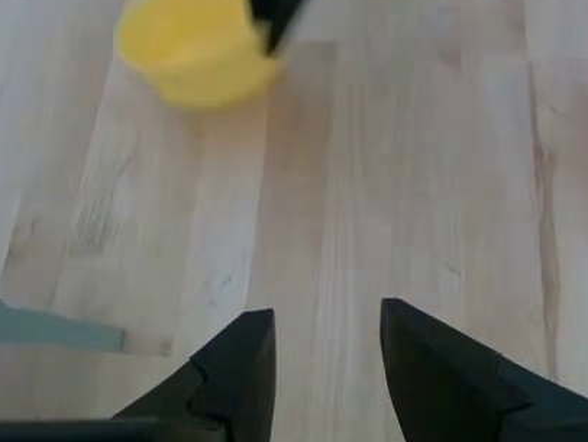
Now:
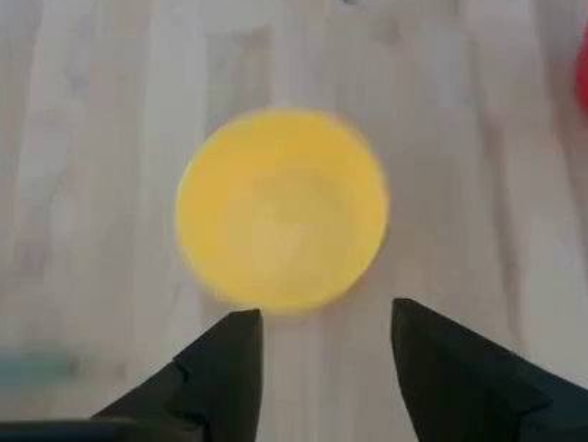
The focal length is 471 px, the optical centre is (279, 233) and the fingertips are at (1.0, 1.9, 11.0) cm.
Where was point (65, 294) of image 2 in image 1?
[122, 271]
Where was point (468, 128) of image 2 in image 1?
[519, 151]
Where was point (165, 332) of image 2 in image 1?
[210, 316]
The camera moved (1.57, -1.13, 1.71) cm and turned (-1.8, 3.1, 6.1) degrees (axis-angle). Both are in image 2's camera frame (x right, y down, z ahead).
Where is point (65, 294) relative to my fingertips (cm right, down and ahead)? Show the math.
In image 1: (122, 271)
Lens distortion: small
With the camera's turn undone = (122, 271) rotated by (1.8, -3.1, -6.1) degrees = (98, 275)
Disparity in x = 98 - 65 = 33 px
Pixels from centre = 98 - 279 = -181 px
Depth = (focal length * move right - pixels from centre * move ahead) / disparity = (471 * 1.57 - (-181) * 1.71) / 33 = (739.47 - (-309.51)) / 33 = 1048.98 / 33 = 31.8 cm
Right of the camera = (x - centre x) * depth / focal length = (65 - 279) * 31.8 / 471 = -14.4 cm
Down from the camera = (y - centre y) * depth / focal length = (294 - 233) * 31.8 / 471 = 4.1 cm
Offset = (right, down, depth) - fingertips = (-14.4, 4.1, 31.8) - (1.0, 1.9, 11.0) = (-15.4, 2.2, 20.8) cm
Is that point where the fingertips would close? no
